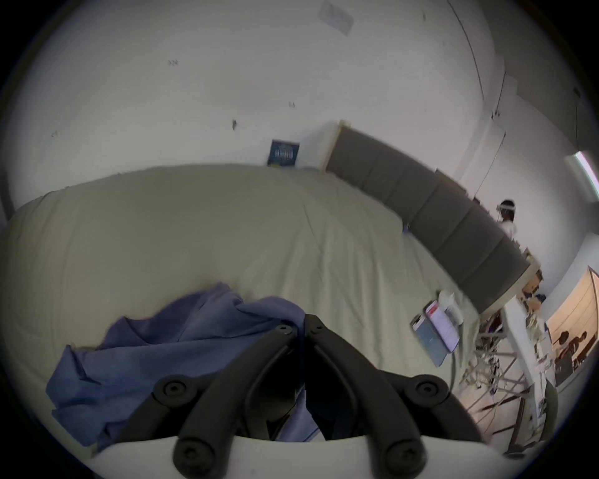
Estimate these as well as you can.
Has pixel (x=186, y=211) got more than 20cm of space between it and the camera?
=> Yes
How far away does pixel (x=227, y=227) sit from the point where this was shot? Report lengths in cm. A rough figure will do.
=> Close to 40cm.
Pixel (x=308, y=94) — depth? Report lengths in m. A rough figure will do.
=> It's roughly 0.75m from the lens.
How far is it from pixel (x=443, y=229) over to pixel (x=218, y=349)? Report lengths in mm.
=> About 752mm apart.
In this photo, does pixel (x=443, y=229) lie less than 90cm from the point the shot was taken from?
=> Yes
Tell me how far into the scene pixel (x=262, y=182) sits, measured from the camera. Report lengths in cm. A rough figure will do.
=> Around 65cm.
